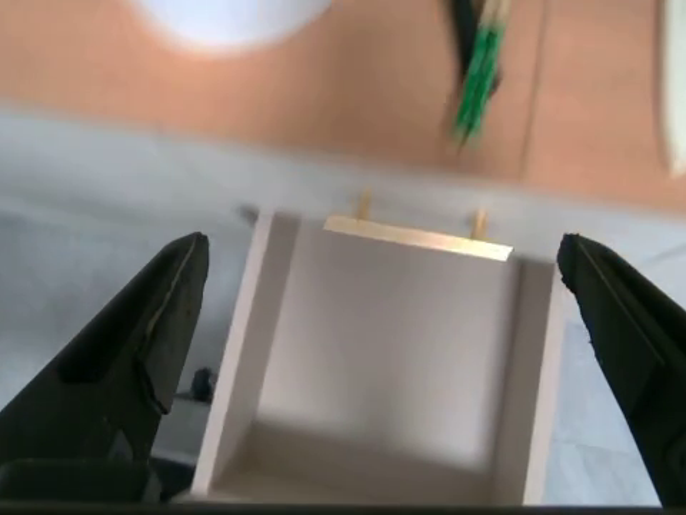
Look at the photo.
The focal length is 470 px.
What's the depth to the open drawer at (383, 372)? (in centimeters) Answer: 63.1
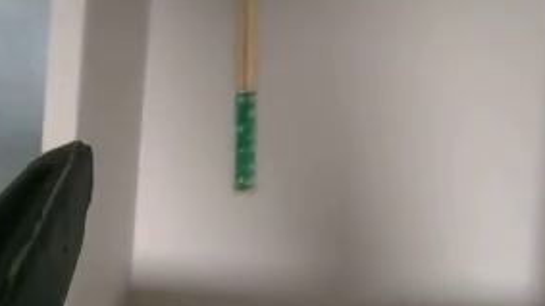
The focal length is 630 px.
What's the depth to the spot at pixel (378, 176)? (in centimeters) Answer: 45.0
